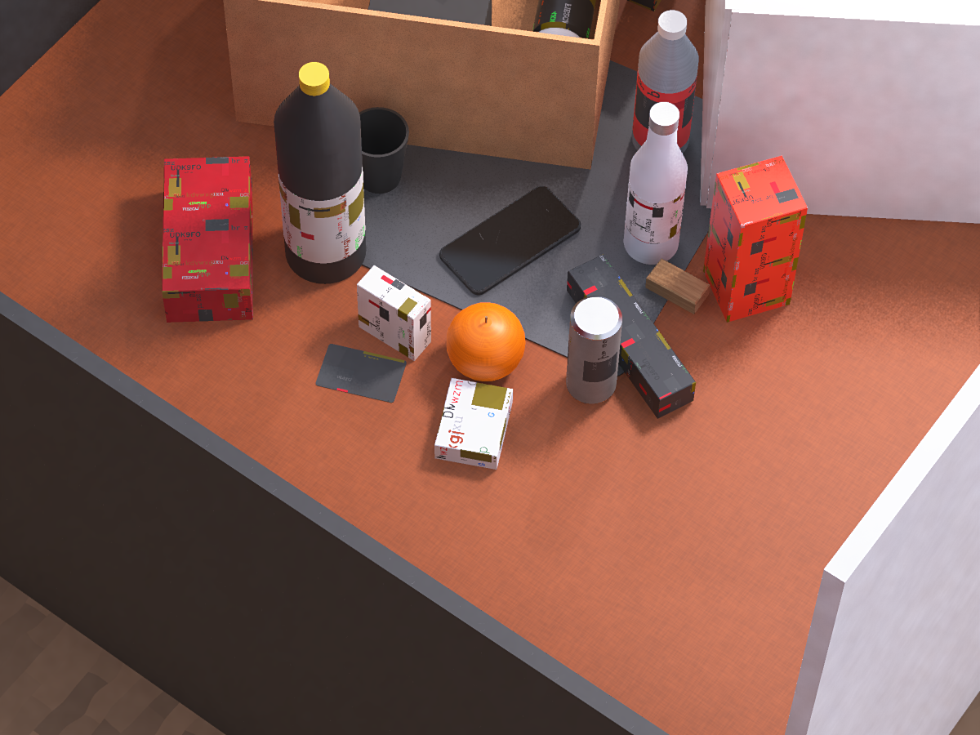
<question>From the camera, how far is the box located at column 474, row 423?
A. 9.7 feet
B. 4.8 feet</question>
<answer>A</answer>
<question>How far into the scene is the can located at column 594, row 349, counting from the camera?
A. 16.9 feet
B. 9.5 feet</question>
<answer>B</answer>
<question>How far are the point at column 389, row 259 and the bottle located at column 656, row 190 from each other?
A. 1.0 feet
B. 3.0 feet
C. 5.2 feet
D. 1.8 feet</question>
<answer>A</answer>
<question>Find the distance between the phone located at column 510, row 240 and the camera.
A. 4.7 feet
B. 10.1 feet</question>
<answer>B</answer>
